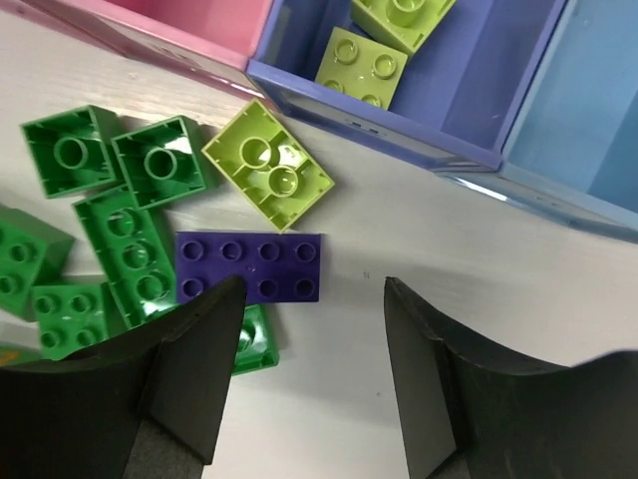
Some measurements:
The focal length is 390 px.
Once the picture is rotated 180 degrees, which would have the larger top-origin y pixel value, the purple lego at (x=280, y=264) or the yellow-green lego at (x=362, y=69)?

the yellow-green lego

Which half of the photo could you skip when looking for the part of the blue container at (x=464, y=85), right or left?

left

